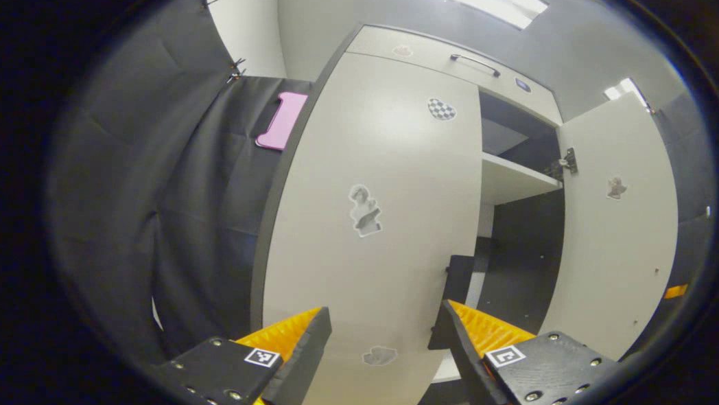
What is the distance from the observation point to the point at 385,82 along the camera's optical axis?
30.2cm

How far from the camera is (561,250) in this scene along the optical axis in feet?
0.93

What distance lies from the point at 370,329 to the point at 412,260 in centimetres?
11.5

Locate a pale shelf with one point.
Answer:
[513,180]

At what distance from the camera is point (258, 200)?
72.1cm

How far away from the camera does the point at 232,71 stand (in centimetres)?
83.9

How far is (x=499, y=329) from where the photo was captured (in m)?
0.08

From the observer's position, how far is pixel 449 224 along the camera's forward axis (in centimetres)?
26.0

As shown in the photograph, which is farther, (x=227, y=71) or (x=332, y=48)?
(x=332, y=48)

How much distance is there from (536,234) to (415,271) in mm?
349

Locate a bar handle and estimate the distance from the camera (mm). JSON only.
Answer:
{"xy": [477, 62], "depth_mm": 327}

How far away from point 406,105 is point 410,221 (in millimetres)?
195

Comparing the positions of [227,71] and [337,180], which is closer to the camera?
[337,180]

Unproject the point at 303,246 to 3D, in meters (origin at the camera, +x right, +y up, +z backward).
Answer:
(-0.066, -0.057, -0.246)

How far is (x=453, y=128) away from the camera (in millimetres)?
290

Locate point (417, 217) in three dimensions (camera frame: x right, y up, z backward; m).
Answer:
(0.070, -0.021, -0.260)

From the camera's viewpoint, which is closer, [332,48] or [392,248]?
[392,248]

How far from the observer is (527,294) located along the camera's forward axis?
0.34m

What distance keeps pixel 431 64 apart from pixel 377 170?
282mm
